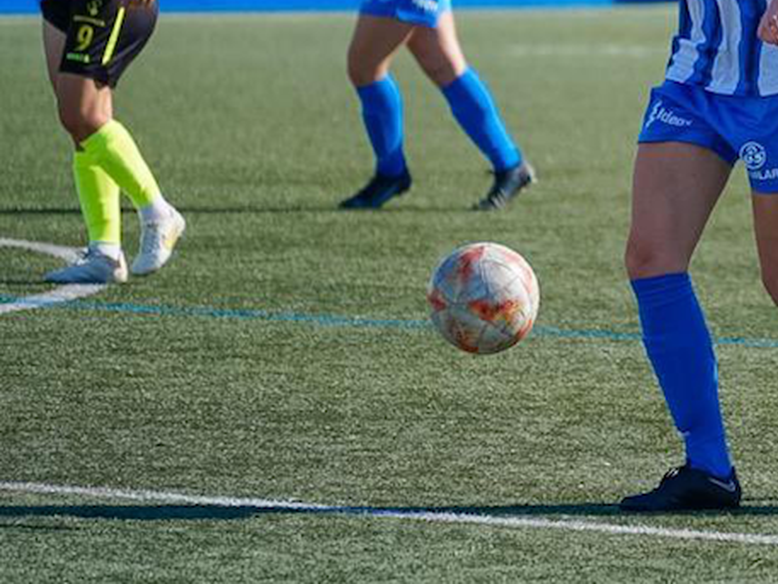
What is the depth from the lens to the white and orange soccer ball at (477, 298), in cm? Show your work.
Edge pixels: (484, 241), (484, 355)
True size parallel to the image plane ≈ 29.2 cm
Size in pixels = 355 - 241 = 114 px
Focal length ≈ 5230 px
Depth = focal length * true size / size in pixels = 5230 * 29.2 / 114 = 1339.6 cm
